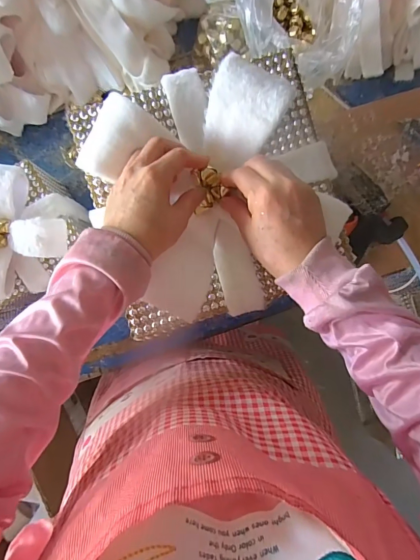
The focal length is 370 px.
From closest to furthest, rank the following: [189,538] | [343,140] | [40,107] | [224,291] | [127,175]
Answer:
[189,538] < [127,175] < [224,291] < [40,107] < [343,140]

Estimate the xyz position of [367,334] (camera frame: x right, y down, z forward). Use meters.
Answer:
(0.132, 0.046, 0.311)

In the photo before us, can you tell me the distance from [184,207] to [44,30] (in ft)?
1.471

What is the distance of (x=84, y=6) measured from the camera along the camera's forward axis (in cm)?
56.8

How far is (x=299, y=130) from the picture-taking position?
0.419m

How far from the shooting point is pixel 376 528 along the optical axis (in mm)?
207

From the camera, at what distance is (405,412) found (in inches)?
11.75

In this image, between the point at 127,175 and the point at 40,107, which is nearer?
the point at 127,175

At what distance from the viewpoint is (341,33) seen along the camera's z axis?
0.603 meters

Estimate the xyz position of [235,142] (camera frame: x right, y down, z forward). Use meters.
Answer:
(0.027, -0.146, 0.394)

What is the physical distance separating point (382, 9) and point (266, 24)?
24.6 cm

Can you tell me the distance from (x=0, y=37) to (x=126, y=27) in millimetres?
191

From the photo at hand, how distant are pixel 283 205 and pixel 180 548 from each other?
25.7cm

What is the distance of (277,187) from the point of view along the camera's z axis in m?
0.329

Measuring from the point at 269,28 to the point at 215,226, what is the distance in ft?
1.135

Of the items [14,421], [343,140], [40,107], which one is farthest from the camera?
[343,140]

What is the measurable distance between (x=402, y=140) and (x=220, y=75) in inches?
19.00

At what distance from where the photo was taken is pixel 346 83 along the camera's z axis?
705 millimetres

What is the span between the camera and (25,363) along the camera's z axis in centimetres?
27.7

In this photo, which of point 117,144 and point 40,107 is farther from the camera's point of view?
point 40,107

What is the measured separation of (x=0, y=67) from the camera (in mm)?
534

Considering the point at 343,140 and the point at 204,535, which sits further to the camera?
the point at 343,140

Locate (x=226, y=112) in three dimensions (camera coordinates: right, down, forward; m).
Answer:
(0.017, -0.171, 0.376)
